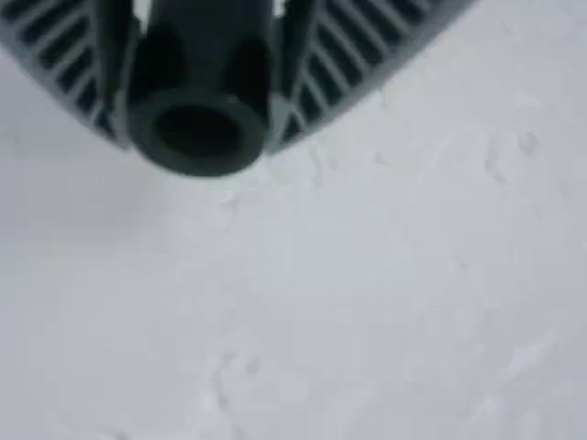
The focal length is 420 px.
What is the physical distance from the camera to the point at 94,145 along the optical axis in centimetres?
14.5

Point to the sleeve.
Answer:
(197, 128)

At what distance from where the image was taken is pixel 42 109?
0.140 meters

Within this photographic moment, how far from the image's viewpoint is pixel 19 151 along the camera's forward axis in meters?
0.145

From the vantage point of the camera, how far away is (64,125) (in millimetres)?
142
